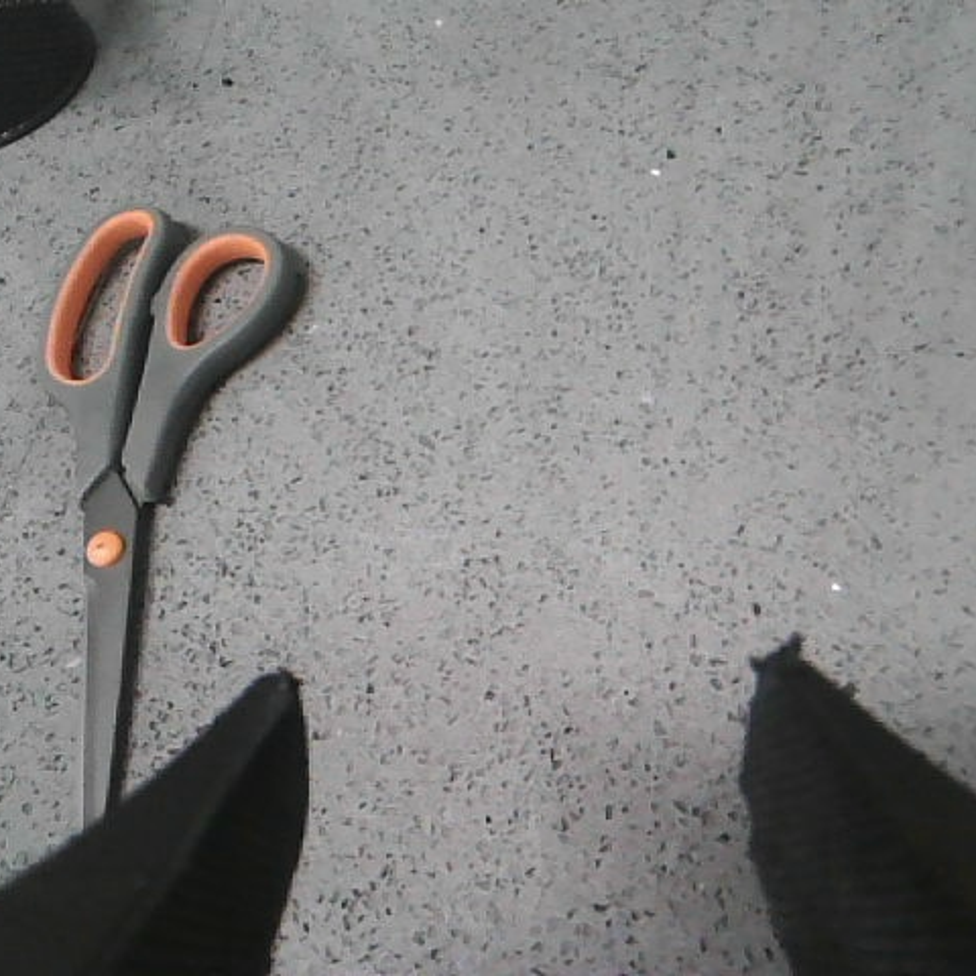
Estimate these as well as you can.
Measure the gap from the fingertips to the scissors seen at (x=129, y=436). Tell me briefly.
21.0 centimetres from the fingertips.
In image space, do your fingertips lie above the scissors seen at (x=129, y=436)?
No.
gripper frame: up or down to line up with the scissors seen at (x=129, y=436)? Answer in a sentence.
It's down in the gripper's frame.
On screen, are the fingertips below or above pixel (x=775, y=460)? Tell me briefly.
The fingertips appear below pixel (x=775, y=460) in the picture.
